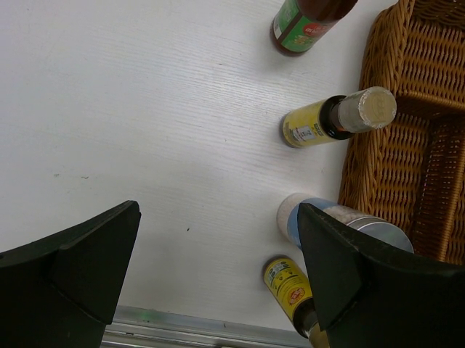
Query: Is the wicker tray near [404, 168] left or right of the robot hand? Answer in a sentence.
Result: The side of the gripper that the wicker tray near [404, 168] is on is the right.
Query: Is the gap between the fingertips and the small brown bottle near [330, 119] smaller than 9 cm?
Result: No
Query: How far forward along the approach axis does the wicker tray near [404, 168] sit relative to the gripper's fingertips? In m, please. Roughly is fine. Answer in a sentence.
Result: The gripper's remaining advance to be level with the wicker tray near [404, 168] is 0.15 m.
